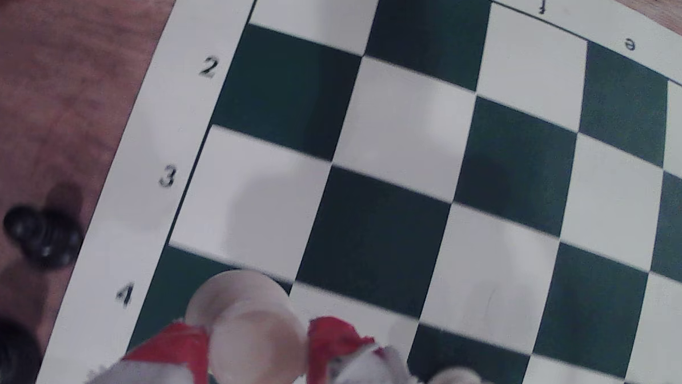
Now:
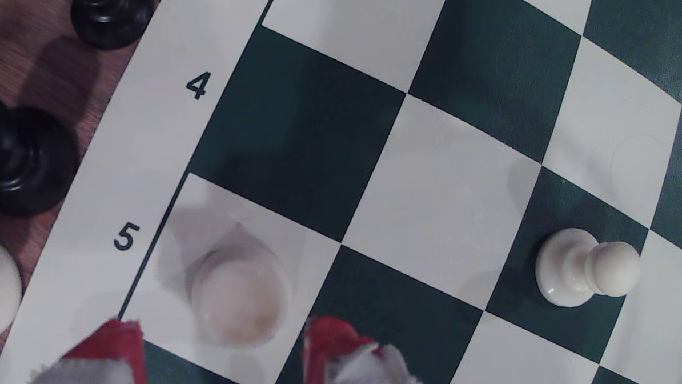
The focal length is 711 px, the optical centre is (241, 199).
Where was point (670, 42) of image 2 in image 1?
[542, 183]
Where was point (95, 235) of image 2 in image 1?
out of view
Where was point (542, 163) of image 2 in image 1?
[415, 320]
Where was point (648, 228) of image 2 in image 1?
[530, 354]
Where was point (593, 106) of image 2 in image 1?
[462, 262]
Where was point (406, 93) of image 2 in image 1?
[291, 281]
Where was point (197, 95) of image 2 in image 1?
[124, 301]
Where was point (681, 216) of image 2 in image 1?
[560, 339]
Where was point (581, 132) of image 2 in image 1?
[451, 287]
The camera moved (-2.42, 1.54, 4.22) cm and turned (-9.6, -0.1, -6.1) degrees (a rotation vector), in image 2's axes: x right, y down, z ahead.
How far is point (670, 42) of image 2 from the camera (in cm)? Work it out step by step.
In image 1: (542, 183)
Lens distortion: too large to triangulate
Estimated depth: about 15.7 cm
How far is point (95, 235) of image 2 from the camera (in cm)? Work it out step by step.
In image 1: out of view, so can't triangulate
Estimated depth: about 15.4 cm
